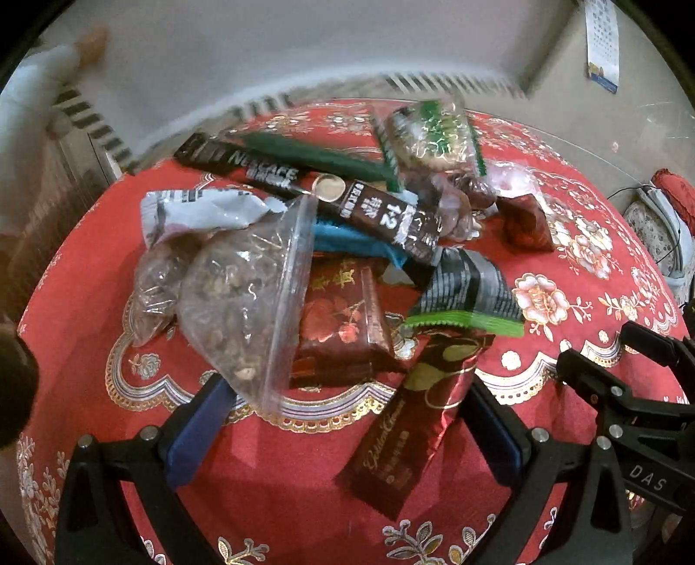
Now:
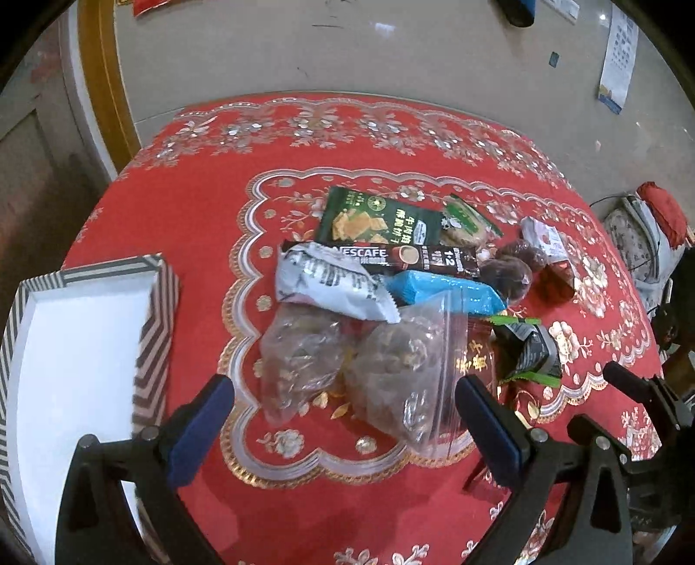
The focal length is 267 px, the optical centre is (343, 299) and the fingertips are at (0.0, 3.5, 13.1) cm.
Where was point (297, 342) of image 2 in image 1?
[148, 268]
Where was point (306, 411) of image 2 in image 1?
[169, 338]
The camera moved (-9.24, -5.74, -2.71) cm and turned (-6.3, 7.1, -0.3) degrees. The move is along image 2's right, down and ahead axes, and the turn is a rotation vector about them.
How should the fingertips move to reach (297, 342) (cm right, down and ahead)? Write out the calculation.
In image 1: (148, 268)
Lens distortion: too large to triangulate
Depth: about 13.6 cm
Right of the camera = (x - centre x) * depth / focal length = (297 - 343) * 13.6 / 267 = -2.3 cm
Down from the camera = (y - centre y) * depth / focal length = (342 - 299) * 13.6 / 267 = 2.2 cm
Offset = (right, down, depth) - fingertips = (-2.3, 2.2, 13.6) - (0.0, 3.5, 13.1) = (-2.3, -1.3, 0.5) cm
Is that point where the fingertips would close? maybe
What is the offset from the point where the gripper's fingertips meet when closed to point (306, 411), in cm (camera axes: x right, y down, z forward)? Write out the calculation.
In image 1: (169, 338)
Lens distortion: too large to triangulate
Depth: about 14.4 cm
Right of the camera: about -2.1 cm
Down from the camera: about 6.5 cm
Offset = (right, down, depth) - fingertips = (-2.1, 6.5, 14.4) - (0.0, 3.5, 13.1) = (-2.1, 3.0, 1.3) cm
Is that point where the fingertips would close? no
